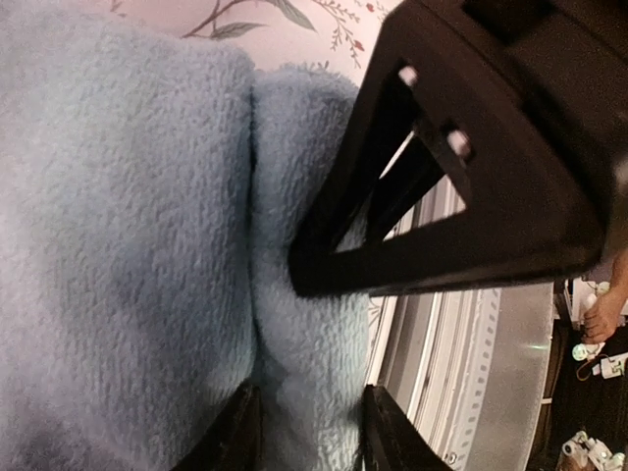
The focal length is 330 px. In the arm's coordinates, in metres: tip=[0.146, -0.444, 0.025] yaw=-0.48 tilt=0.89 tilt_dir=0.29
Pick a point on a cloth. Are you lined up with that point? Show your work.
Cloth: at (135, 249)
Where the gripper would land if lowered straight down: (312, 399)
Error right in the image ≈ -0.052 m
Error up in the image ≈ 0.043 m
Image right, in the arm's axes = (cos(yaw), sin(yaw)) = (cos(-0.48), sin(-0.48)) = (0.887, -0.462)
Image up, in the arm's axes = (-sin(yaw), cos(yaw)) = (0.462, 0.887)
Move = error right × image right + error up × image up = -0.052 × (0.887, -0.462) + 0.043 × (0.462, 0.887) = (-0.026, 0.062) m
Target = tip + move = (0.146, -0.444) + (-0.026, 0.062) = (0.120, -0.382) m
Length of the move = √((-0.026)² + 0.062²) = 0.067 m
Lined up (within 0.02 m)? 0.067 ≥ 0.02, so no
